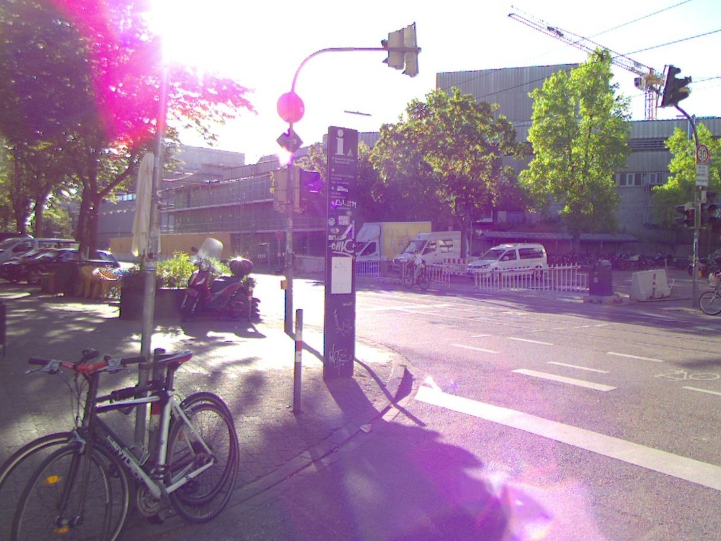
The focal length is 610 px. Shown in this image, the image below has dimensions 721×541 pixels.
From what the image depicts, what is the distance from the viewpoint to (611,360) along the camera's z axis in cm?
858

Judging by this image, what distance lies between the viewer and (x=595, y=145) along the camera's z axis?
4421 centimetres

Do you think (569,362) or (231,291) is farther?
(231,291)

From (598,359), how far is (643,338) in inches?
107

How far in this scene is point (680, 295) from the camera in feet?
70.0

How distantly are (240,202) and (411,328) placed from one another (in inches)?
2150

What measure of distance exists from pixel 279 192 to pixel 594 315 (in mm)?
7999

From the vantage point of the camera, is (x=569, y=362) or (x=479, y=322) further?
(x=479, y=322)

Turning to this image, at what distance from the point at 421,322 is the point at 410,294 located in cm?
692

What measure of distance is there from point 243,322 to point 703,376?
314 inches

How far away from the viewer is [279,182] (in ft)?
38.9

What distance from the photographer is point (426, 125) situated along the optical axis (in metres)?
33.7

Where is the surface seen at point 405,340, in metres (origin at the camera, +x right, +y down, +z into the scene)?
(0.79, 1.16, 10.73)

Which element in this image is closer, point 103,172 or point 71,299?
point 71,299

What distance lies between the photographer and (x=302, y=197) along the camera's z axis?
11.5 meters

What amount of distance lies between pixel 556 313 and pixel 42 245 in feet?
85.9

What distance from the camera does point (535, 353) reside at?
361 inches

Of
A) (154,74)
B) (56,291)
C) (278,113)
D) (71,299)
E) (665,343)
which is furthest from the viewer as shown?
(56,291)

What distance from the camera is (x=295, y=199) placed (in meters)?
11.4

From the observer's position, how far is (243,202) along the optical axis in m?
62.9

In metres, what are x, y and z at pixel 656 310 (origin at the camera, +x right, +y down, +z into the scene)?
(7.74, 1.00, 16.01)

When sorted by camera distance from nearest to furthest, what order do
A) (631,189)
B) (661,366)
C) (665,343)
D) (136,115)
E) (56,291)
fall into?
(661,366), (665,343), (56,291), (136,115), (631,189)

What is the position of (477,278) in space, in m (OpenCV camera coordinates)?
(5.16, 0.32, 27.04)
